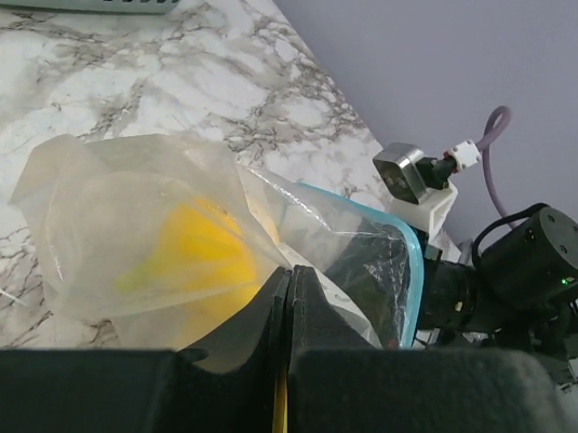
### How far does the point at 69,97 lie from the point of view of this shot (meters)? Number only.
0.359

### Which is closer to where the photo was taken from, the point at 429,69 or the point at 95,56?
point at 95,56

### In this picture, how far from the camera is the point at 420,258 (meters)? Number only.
0.281

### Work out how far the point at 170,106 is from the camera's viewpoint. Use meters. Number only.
0.429

